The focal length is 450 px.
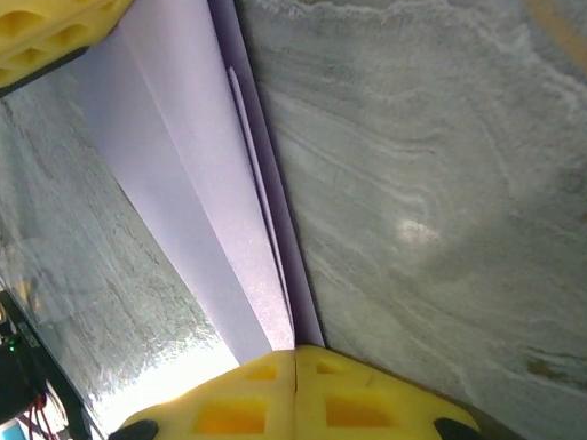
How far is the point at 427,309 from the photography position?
0.071 meters

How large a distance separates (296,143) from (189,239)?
0.053m

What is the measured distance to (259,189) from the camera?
0.091 m

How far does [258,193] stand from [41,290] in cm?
27.6

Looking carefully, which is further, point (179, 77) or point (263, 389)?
point (179, 77)

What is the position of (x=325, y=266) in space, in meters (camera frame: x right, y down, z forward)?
(0.006, 0.009, 0.086)

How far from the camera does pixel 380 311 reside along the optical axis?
7.9cm

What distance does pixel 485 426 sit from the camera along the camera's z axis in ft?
0.229

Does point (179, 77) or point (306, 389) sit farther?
point (179, 77)

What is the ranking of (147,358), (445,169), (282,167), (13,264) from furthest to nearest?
(13,264)
(147,358)
(282,167)
(445,169)

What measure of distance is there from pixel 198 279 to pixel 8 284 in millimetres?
391

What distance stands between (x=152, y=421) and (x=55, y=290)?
9.54 inches

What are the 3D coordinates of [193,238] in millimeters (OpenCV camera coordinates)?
(-27, 5, 120)

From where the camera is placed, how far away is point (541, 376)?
6.1cm

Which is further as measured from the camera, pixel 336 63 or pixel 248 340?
pixel 248 340

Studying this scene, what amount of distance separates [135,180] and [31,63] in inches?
1.66

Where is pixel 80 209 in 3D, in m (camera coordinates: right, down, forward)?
(-0.091, -0.004, 0.190)

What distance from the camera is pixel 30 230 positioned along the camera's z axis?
28.0 centimetres

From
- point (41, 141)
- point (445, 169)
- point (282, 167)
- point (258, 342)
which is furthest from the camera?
point (41, 141)

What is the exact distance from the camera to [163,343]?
162 mm

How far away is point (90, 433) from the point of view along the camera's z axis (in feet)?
1.076

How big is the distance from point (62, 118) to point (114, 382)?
0.134 meters

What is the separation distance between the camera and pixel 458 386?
7.1 centimetres
